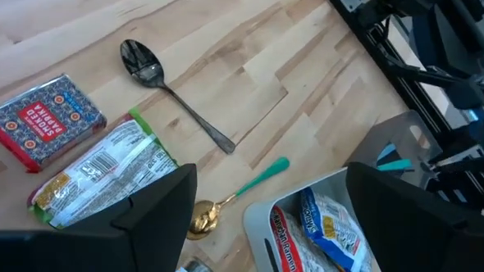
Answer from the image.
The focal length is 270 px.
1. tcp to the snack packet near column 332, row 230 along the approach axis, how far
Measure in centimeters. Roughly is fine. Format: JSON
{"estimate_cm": 17}
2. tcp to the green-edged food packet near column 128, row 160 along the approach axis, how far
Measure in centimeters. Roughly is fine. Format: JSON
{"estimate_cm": 16}
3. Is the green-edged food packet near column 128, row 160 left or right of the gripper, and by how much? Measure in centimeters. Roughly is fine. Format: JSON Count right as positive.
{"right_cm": -14}
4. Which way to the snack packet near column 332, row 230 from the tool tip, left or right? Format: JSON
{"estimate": "right"}
